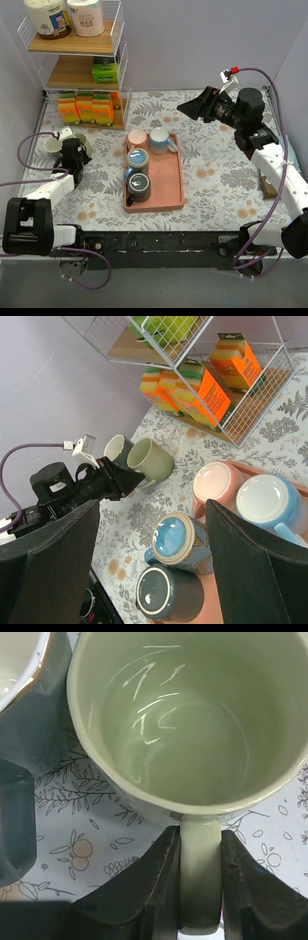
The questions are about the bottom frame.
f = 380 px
> Estimate the real-world distance between the pale green mug @ (196, 692) and the spot at pixel (276, 757). [mm] Leave out the unit.
54
> checking depth order, the pale green mug @ (196, 692) or the spot at pixel (276, 757) nearer the camera?
spot at pixel (276, 757)
> Pick the nearer of the spot at pixel (83, 815) and the spot at pixel (257, 690).
spot at pixel (257, 690)
